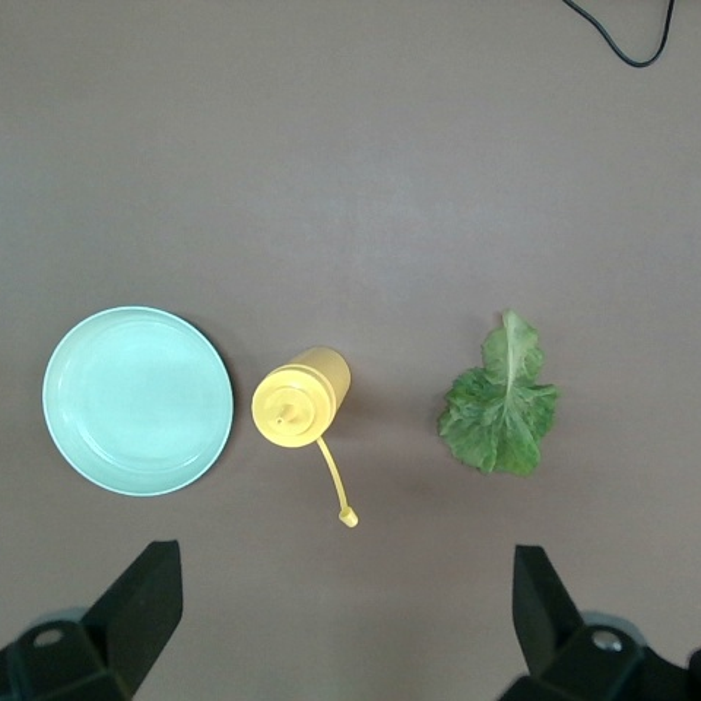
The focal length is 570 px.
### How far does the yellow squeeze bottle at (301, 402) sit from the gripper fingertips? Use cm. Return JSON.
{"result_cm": 26.8}

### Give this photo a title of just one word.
Tabletop

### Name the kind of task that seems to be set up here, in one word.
Manipulation

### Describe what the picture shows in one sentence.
A light turquoise plate, a yellow squeeze bottle with a dangling cap and a green lettuce leaf sit in a row on a plain grayish-brown surface, with two black gripper fingers at the bottom and a dark cable at the top right.

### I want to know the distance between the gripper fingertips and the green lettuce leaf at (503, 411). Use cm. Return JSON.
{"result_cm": 43.6}

